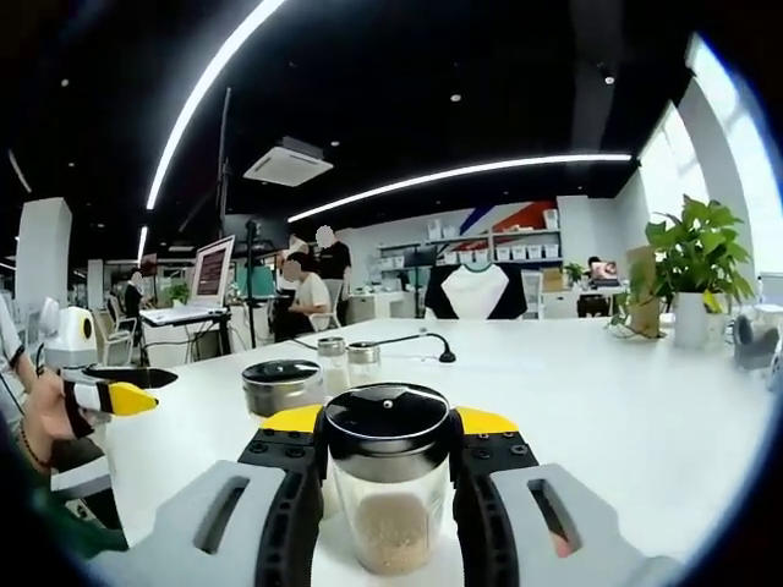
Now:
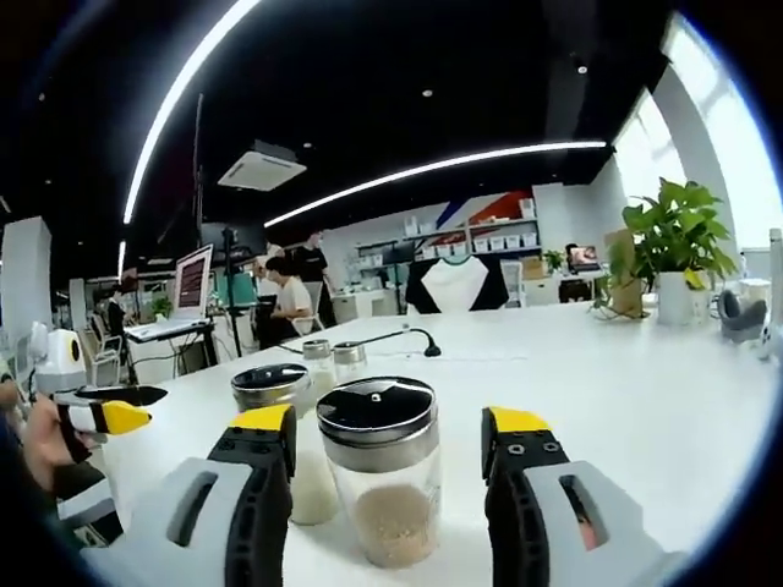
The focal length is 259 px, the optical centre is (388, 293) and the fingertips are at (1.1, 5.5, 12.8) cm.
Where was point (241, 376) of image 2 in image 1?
[253, 368]
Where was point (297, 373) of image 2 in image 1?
[310, 370]
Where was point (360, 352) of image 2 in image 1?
[374, 353]
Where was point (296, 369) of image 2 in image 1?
[309, 366]
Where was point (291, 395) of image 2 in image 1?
[301, 392]
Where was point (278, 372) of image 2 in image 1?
[290, 367]
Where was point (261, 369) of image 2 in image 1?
[273, 363]
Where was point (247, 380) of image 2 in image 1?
[259, 373]
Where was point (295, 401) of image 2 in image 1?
[308, 399]
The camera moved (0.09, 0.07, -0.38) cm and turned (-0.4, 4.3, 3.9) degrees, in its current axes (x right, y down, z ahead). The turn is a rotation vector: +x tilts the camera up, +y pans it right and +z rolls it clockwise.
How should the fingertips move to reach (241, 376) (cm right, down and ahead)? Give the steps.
In image 1: (253, 368)
Lens distortion: too large to triangulate
Depth ≈ 14.8 cm
Right of the camera ≈ -9.9 cm
Down from the camera ≈ 5.6 cm
From the fingertips = (right, down, depth) − fingertips = (-9.9, 5.6, 14.8) − (1.1, 5.5, 12.8) = (-11.0, 0.1, 2.0) cm
Would the fingertips close on that exact spot? no
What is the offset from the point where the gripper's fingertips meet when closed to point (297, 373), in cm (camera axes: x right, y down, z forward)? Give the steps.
In image 1: (310, 370)
Lens distortion: small
With the camera's turn undone = (310, 370) rotated by (0.4, -4.3, -3.9) degrees = (294, 376)
Disparity in x = 294 − 297 = -3 px, too small to triangulate
Depth ≈ 15.5 cm
Right of the camera ≈ -5.9 cm
Down from the camera ≈ 5.2 cm
From the fingertips = (right, down, depth) − fingertips = (-5.9, 5.2, 15.5) − (1.1, 5.5, 12.8) = (-7.0, -0.3, 2.7) cm
Would the fingertips close on that exact spot? no
